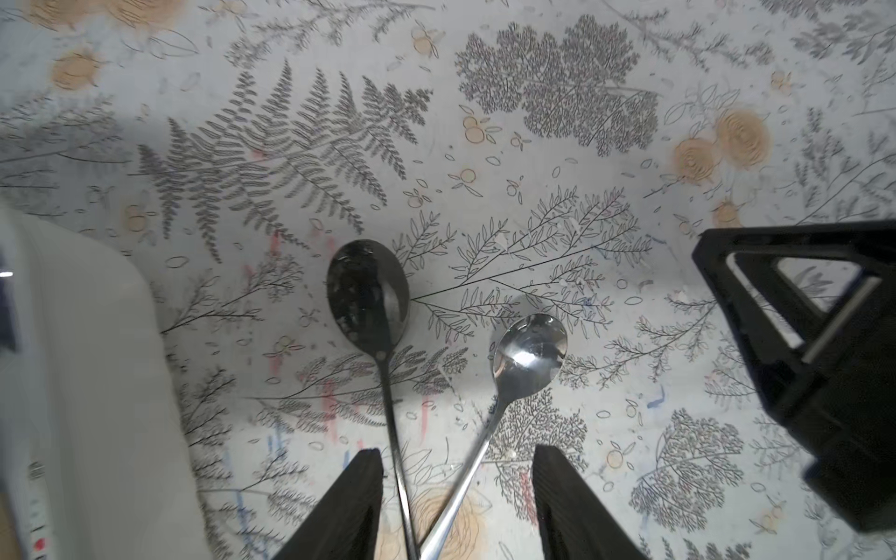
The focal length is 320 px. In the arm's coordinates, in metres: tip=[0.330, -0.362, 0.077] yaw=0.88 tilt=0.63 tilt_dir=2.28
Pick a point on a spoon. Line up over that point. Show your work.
Spoon: pixel (530, 353)
Where the gripper would land: (436, 407)
Gap right in the image ≈ 0.049 m
Gap up in the image ≈ 0.027 m
Image right, in the arm's axes = (cos(yaw), sin(yaw)) = (cos(0.88), sin(0.88)) = (0.637, 0.771)
Image up, in the arm's axes = (-sin(yaw), cos(yaw)) = (-0.771, 0.637)
Move = gap right × image right + gap up × image up = 0.049 × (0.637, 0.771) + 0.027 × (-0.771, 0.637) = (0.010, 0.055) m
New position = tip + move = (0.330, -0.362) + (0.010, 0.055) = (0.340, -0.307) m
Length of the move = √(0.010² + 0.055²) = 0.056 m
Already lined up (within 0.02 m)? 0.056 ≥ 0.02, so no
